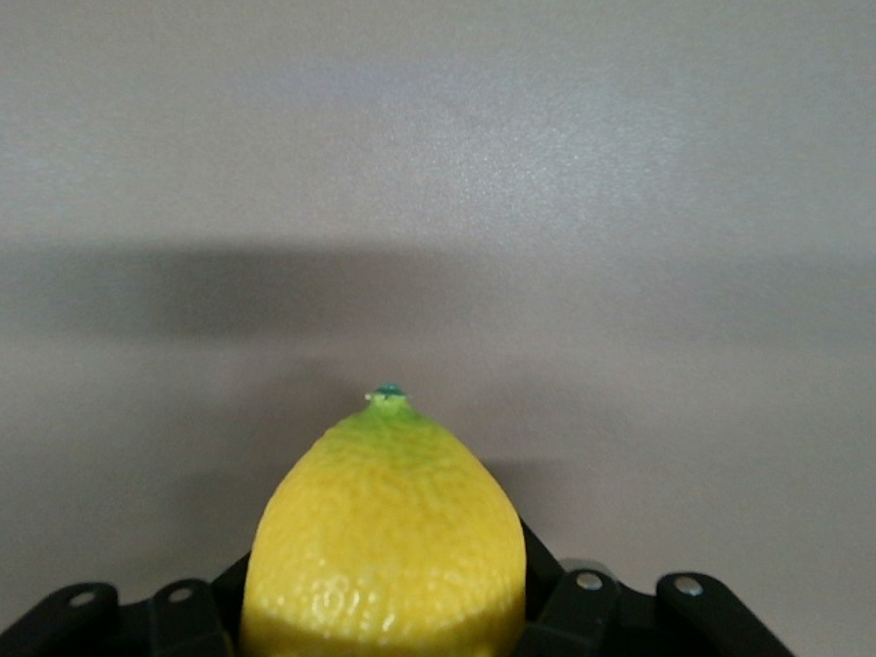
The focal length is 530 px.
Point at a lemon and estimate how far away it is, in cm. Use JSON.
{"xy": [390, 553], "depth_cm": 9.2}
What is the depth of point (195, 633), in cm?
9.0
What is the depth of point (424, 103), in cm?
15.8
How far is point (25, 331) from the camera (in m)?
0.163
